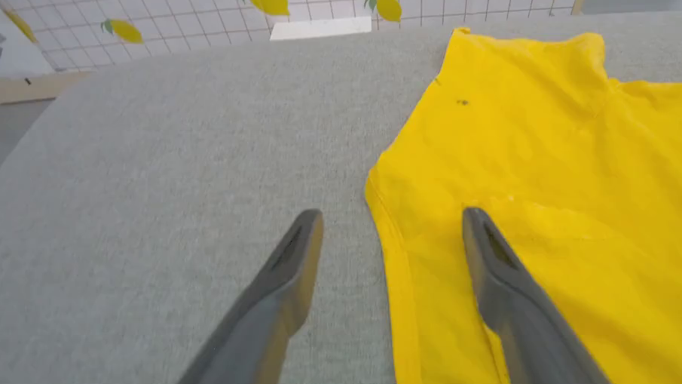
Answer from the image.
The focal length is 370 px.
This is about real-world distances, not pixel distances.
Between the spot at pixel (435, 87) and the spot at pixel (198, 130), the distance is 0.177 m.
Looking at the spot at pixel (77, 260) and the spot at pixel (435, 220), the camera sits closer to the spot at pixel (435, 220).
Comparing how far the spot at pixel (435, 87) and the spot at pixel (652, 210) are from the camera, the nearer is the spot at pixel (652, 210).
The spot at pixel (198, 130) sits 0.284 m from the camera.
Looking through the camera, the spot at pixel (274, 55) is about 0.350 m away.
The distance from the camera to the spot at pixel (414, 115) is 0.243 m.
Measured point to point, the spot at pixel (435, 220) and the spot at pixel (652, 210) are 0.114 m apart.
